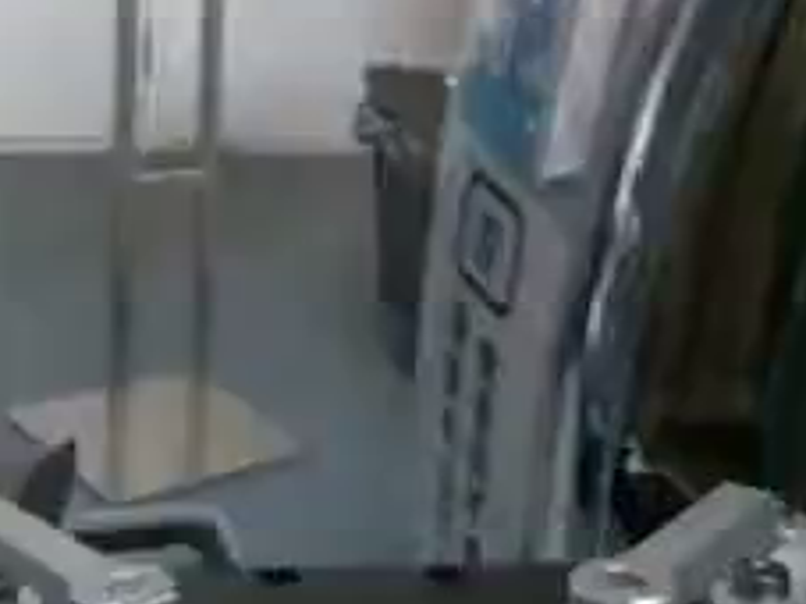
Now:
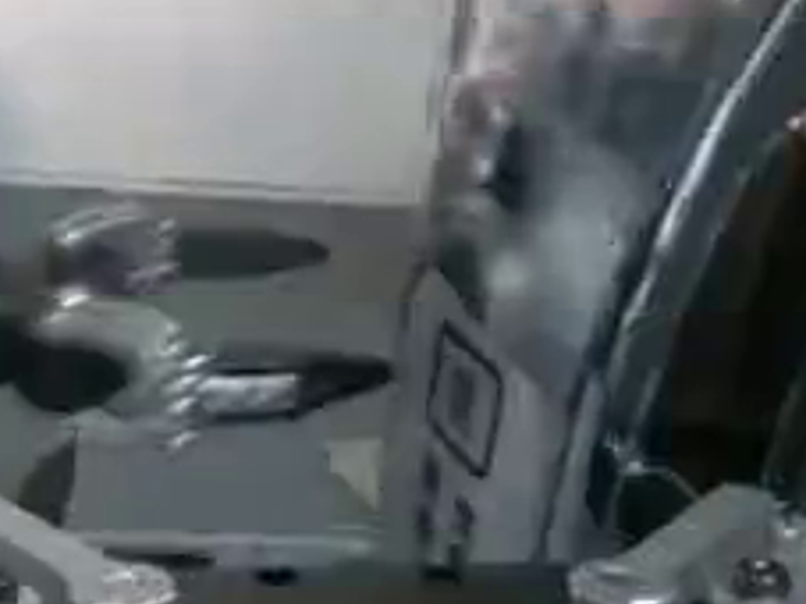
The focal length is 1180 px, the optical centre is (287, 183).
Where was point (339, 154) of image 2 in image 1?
[49, 100]
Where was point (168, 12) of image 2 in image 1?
out of view
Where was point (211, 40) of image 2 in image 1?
out of view
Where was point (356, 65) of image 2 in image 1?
[61, 6]
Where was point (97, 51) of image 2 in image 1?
out of view
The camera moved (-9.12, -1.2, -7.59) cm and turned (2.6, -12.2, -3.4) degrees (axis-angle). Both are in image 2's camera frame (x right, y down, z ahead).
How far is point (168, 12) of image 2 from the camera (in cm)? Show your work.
In image 1: out of view, so can't triangulate
Depth ≈ 315.6 cm
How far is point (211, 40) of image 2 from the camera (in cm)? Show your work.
In image 1: out of view, so can't triangulate
Depth ≈ 316.5 cm
